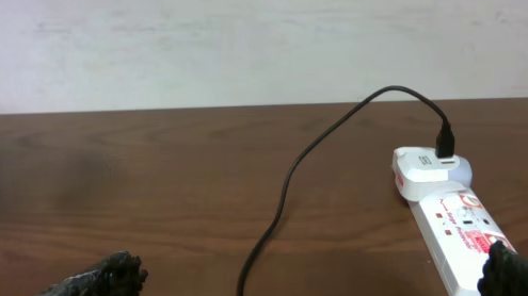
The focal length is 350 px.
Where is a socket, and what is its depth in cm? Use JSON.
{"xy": [454, 233], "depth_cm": 30.0}
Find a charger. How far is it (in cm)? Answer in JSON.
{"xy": [431, 173], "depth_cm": 32.6}
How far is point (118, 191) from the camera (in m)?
0.41
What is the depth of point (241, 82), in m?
0.59
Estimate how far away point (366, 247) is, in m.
0.32
